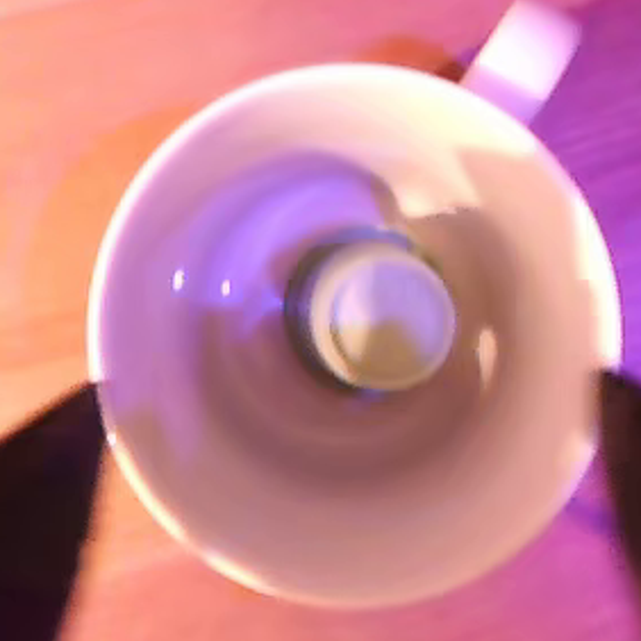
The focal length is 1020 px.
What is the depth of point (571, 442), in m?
0.15
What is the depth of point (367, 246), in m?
0.22
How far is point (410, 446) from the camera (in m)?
0.19
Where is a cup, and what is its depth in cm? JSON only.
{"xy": [251, 510], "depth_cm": 17.0}
